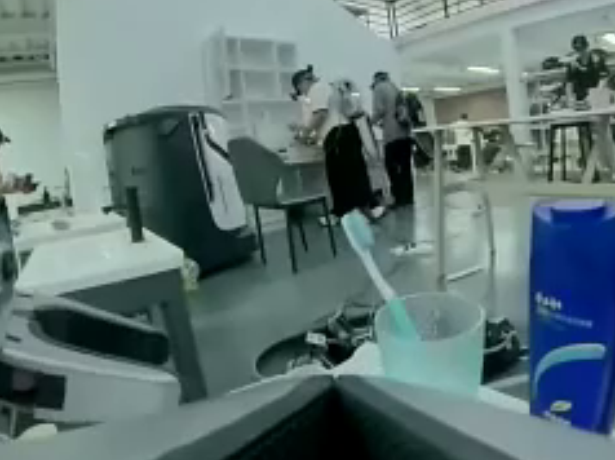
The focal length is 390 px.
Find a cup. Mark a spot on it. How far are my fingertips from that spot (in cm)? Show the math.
Where the fingertips would meet: pixel (320, 363), depth ≈ 10.7 cm
Cup: pixel (443, 360), depth ≈ 23.4 cm
Forward = object depth − fingertip depth = 23.4 − 10.7 = 12.7 cm
Right of the fingertips ≈ 7.0 cm
Down from the fingertips ≈ 6.3 cm
Distance = √(forward² + right² + down²) = √(12.7² + 7.0² + 6.3²) = 15.8 cm
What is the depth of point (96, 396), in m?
0.166
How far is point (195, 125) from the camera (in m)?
2.221
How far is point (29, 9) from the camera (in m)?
3.012
